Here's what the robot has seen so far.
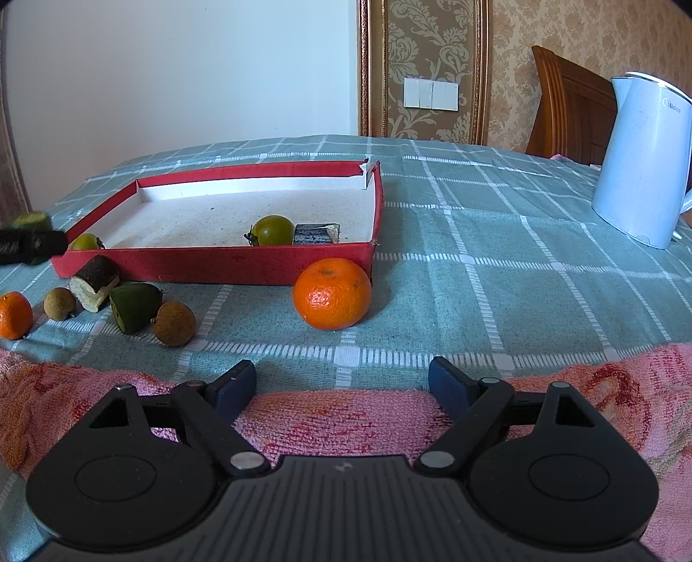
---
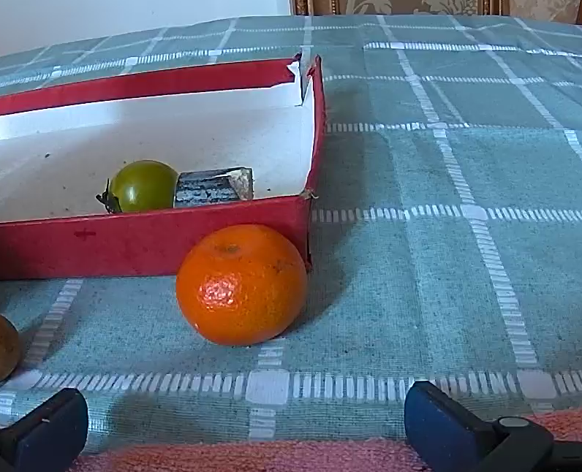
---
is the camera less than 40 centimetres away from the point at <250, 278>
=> Yep
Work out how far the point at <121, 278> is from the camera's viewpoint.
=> Roughly 22.7 centimetres.
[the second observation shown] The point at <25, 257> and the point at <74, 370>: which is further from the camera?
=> I'd go with the point at <25, 257>.
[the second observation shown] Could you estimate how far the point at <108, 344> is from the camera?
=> Approximately 19.5 centimetres.
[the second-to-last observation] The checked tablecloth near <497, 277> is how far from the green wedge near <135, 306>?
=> Estimated: 26.1 centimetres.
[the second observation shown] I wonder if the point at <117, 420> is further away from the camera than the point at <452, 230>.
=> Nope
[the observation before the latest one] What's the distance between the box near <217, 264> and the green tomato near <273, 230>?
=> It's about 4.9 centimetres.
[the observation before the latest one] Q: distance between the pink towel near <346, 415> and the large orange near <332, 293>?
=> roughly 6.7 centimetres
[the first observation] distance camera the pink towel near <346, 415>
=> About 13.0 centimetres from the camera.
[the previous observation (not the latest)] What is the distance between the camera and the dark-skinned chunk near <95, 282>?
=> 19.4 centimetres or so.
